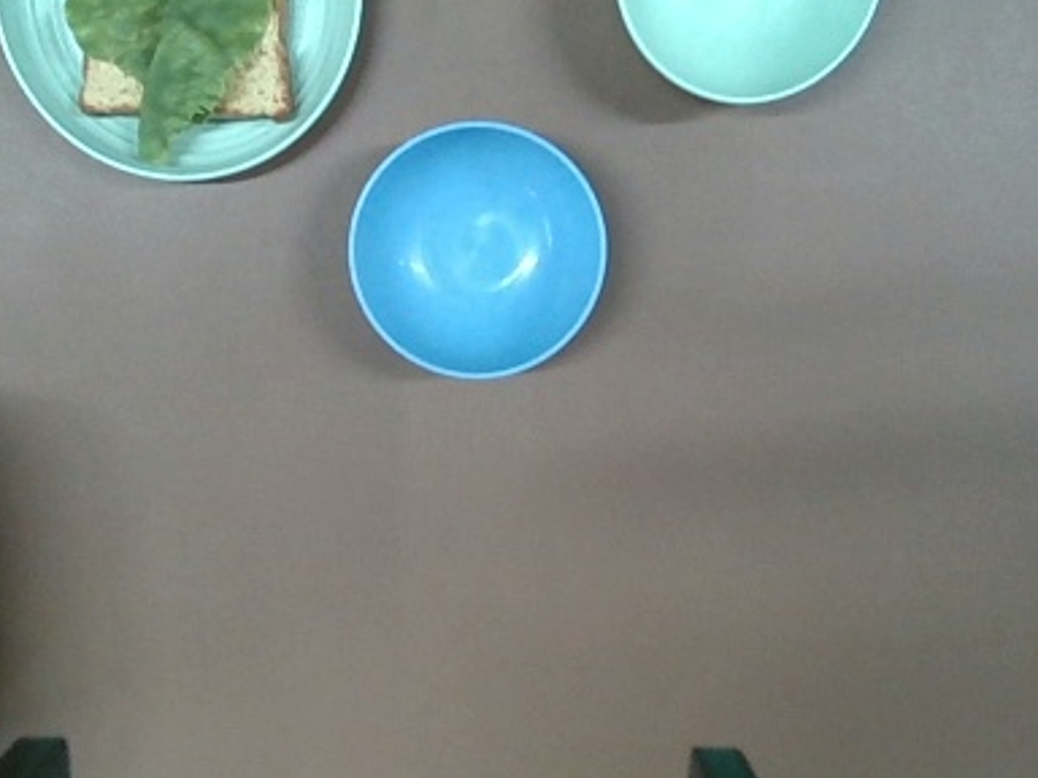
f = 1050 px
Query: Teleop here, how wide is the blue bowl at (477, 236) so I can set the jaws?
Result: approx. 5.4 inches
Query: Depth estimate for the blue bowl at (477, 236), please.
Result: approx. 23.1 inches
